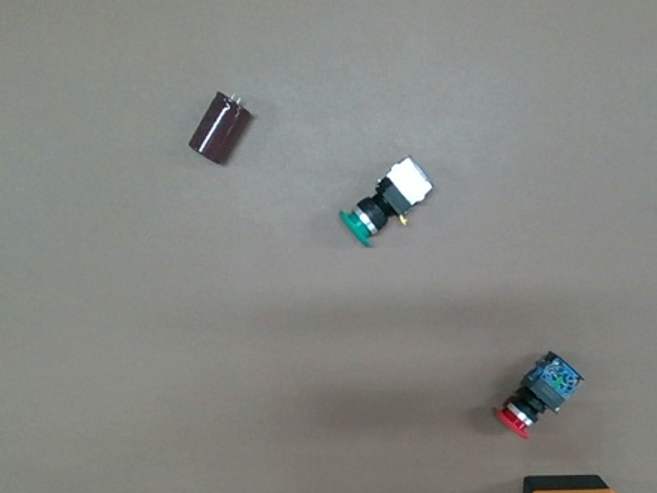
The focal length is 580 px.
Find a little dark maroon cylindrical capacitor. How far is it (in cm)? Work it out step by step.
Position in the image: (223, 123)
Opposite edges: (205, 156), (238, 98)
Size in the image = sqrt((238 - 205)**2 + (156 - 98)**2) = 67 px
Physical size ~ 5.3 cm
Depth = focal length * physical size / size in the image = 580 * 5.3 / 67 = 45.9 cm
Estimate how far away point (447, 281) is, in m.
0.524
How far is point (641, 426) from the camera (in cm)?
55.6
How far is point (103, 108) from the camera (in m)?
0.490
